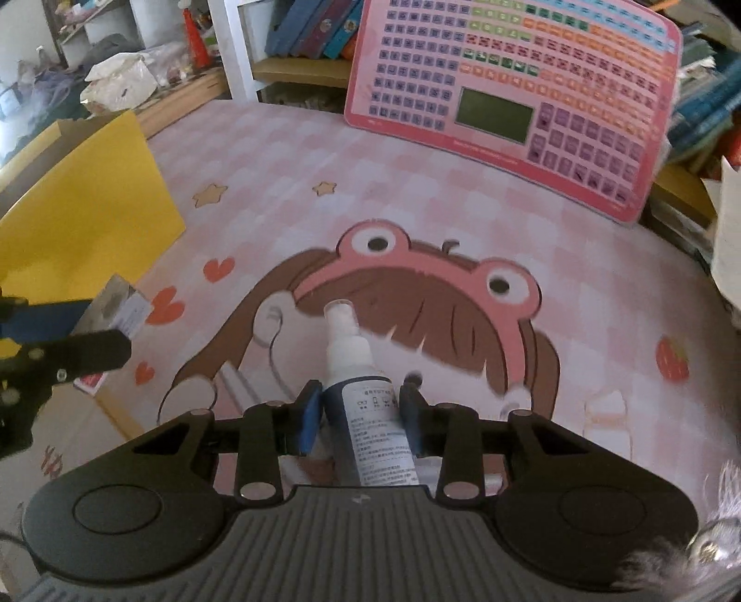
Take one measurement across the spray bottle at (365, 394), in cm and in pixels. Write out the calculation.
Actual size ≈ 2.6 cm
Endpoints: (324, 403), (393, 389)
Size in pixels = √((393 − 324)² + (403 − 389)²) = 70 px
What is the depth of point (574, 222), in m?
0.242
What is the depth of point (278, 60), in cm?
42.3
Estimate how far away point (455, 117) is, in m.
0.280
